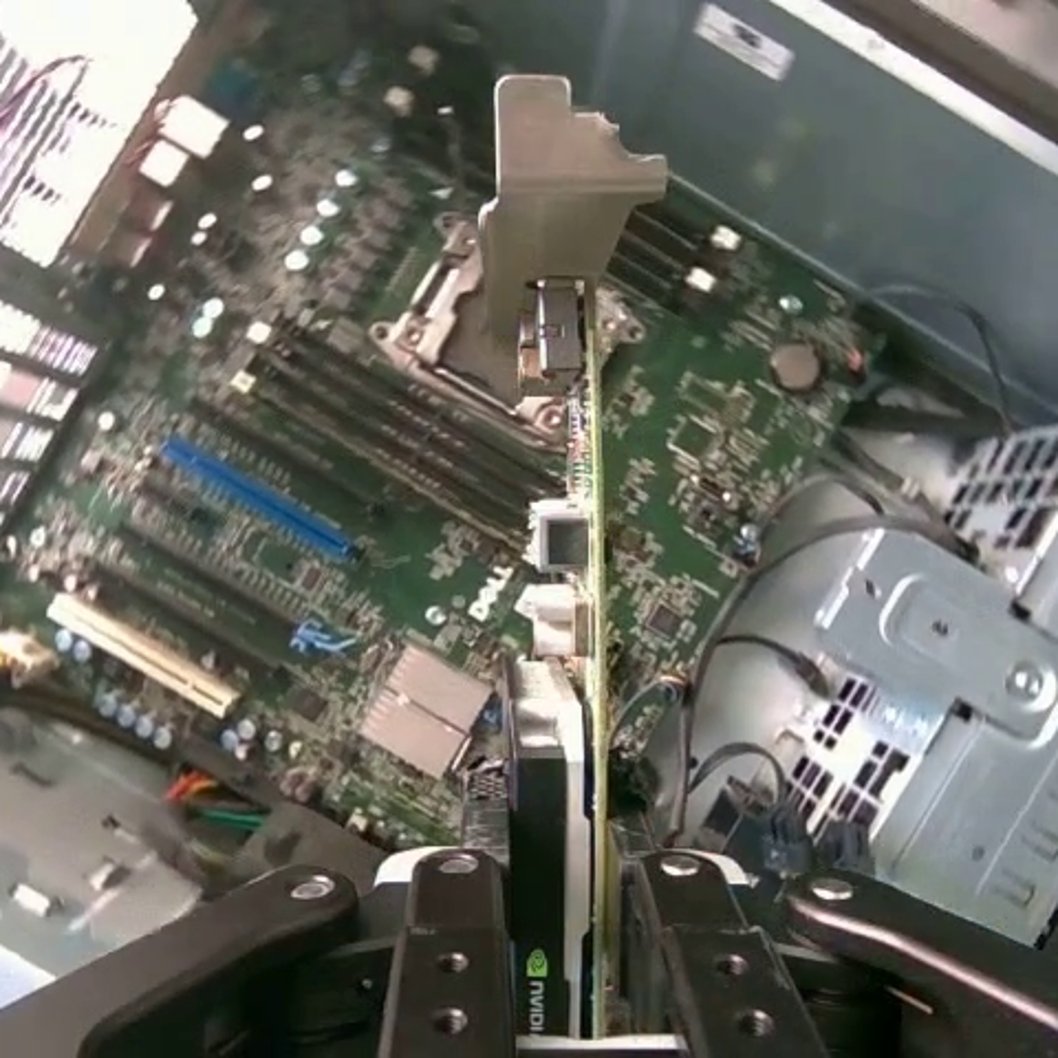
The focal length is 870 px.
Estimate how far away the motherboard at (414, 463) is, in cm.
37.4
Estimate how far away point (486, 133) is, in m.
0.372
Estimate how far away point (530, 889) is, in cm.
12.7
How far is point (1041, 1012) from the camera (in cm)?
7.7
